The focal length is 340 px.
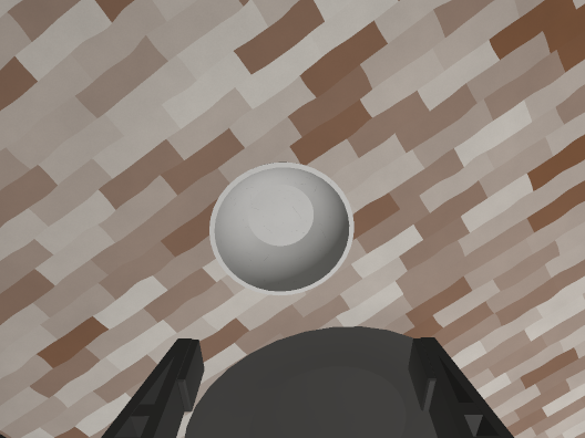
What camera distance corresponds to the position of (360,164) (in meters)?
0.234

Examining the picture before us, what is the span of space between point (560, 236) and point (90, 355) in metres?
0.376

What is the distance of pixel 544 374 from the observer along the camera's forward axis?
32.0 cm

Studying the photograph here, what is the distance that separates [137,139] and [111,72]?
0.041 meters

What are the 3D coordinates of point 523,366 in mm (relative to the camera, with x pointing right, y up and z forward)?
(211, -134, 314)

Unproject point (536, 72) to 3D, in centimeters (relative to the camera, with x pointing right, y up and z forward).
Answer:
(16.3, 9.8, 22.0)

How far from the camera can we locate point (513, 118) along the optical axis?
230mm

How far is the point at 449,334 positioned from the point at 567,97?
20.1cm

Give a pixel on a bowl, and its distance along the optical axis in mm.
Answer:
(281, 228), 242 mm

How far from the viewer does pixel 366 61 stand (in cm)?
21.0

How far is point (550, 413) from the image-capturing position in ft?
1.112

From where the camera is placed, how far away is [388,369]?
29.2cm

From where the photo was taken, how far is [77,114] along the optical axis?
21.0 cm

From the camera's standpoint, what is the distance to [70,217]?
23.2 centimetres

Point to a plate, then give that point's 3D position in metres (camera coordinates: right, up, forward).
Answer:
(316, 407), at (0.021, -0.162, 0.305)
